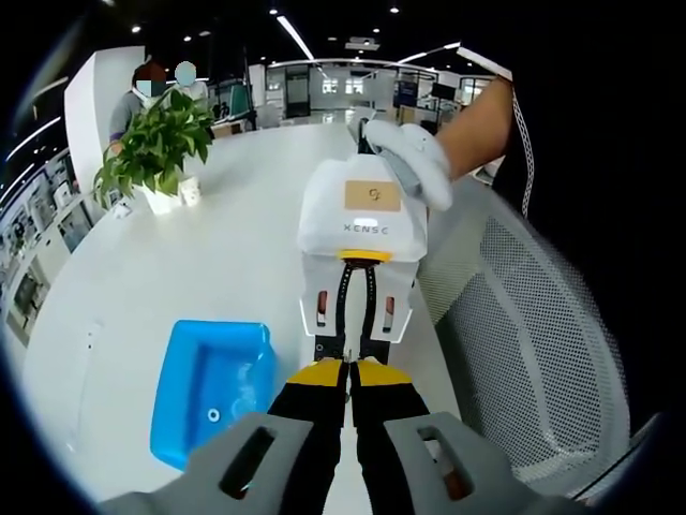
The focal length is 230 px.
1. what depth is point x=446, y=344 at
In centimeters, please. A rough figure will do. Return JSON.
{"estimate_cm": 28}
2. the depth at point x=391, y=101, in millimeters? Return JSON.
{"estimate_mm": 4304}
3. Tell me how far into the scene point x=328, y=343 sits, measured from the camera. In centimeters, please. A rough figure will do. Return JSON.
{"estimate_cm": 16}
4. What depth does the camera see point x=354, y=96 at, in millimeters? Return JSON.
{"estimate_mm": 4351}
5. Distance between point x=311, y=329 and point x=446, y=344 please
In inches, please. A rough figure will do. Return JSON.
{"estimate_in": 8}
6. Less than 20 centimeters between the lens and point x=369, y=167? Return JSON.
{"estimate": true}
